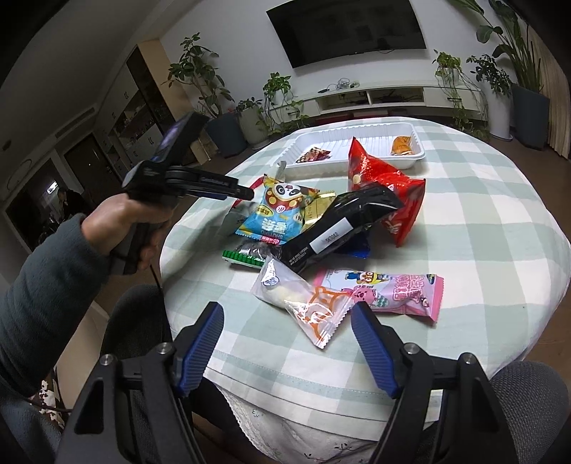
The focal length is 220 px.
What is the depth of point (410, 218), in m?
0.182
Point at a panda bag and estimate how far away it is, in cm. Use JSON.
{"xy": [276, 221], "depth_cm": 25.6}
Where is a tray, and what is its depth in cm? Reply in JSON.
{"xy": [377, 137], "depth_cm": 41.0}
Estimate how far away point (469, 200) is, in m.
0.198
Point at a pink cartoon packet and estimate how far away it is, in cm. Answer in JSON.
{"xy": [405, 293], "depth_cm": 14.4}
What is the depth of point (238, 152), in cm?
244.4
